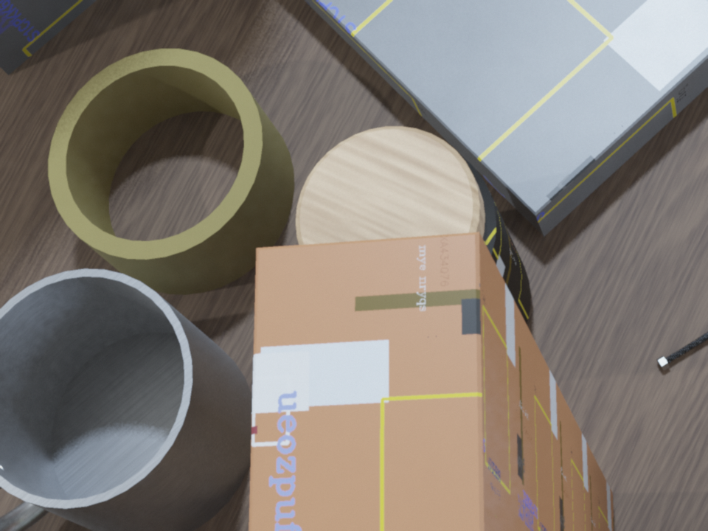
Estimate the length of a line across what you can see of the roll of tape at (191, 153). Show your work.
Physical size ≈ 8.8 cm
Edges: (94, 250), (251, 94)
Apparent size = √((251 − 94)² + (250 − 94)²) = 221 px
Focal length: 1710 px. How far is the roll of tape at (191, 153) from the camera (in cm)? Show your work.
Distance from the camera = focal length × physical size / apparent size = 1710 × 8.8 / 221 = 68.1 cm
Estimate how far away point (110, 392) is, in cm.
70.9
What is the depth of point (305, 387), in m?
0.367
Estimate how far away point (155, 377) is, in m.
0.706
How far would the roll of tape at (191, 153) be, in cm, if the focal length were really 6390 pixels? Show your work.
Distance from the camera = focal length × physical size / apparent size = 6390 × 8.8 / 221 = 254.4 cm
